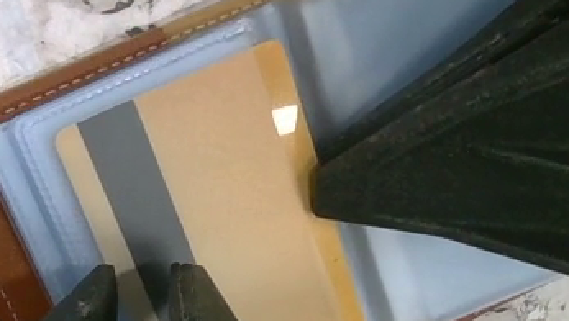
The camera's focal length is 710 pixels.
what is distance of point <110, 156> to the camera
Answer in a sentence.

From the lens, point <110, 156> is about 146 mm away.

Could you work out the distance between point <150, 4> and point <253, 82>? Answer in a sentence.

Taking depth into account, point <150, 4> and point <253, 82> are 28 mm apart.

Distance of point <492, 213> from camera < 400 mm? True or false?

True

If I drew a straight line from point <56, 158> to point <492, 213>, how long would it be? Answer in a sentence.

distance from point <56, 158> to point <492, 213> is roughly 92 mm

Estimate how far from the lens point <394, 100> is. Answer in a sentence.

Measured from the camera, point <394, 100> is 159 mm away.

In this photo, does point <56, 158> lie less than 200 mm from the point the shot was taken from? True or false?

True

